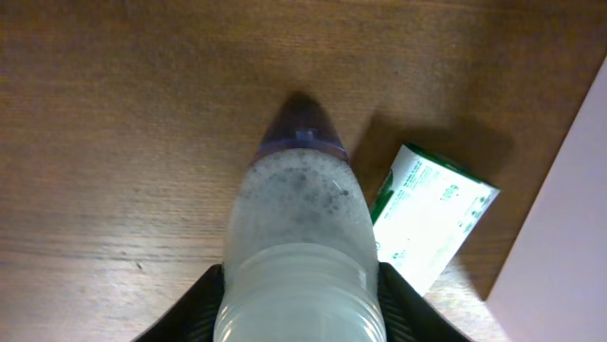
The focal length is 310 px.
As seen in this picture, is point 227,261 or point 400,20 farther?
point 400,20

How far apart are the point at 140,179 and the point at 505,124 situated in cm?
22.2

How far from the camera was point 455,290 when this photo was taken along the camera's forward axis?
22.0 centimetres

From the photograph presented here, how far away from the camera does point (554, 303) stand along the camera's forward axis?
16.9 centimetres

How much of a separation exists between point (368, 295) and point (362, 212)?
2.8 centimetres

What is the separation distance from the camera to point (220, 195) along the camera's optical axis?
195 millimetres

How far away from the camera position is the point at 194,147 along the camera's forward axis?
18.4 centimetres

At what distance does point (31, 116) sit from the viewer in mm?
178

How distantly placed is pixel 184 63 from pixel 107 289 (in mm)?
173

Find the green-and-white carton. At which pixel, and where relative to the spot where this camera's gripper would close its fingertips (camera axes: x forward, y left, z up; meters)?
(432, 214), offset (0.073, -0.070, 0.011)

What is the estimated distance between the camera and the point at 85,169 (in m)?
0.19

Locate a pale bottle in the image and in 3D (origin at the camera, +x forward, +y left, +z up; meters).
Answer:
(299,228), at (0.082, 0.002, -0.015)

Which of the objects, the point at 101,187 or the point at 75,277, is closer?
the point at 101,187

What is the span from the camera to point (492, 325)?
9.11 inches

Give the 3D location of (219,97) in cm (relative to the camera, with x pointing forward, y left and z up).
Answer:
(17.4, 4.8, 4.2)

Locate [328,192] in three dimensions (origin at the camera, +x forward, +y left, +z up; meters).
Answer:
(0.091, -0.007, -0.006)

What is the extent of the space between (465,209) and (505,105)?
0.07 meters

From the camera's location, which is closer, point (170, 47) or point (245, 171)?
point (170, 47)

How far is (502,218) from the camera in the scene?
19.9 cm
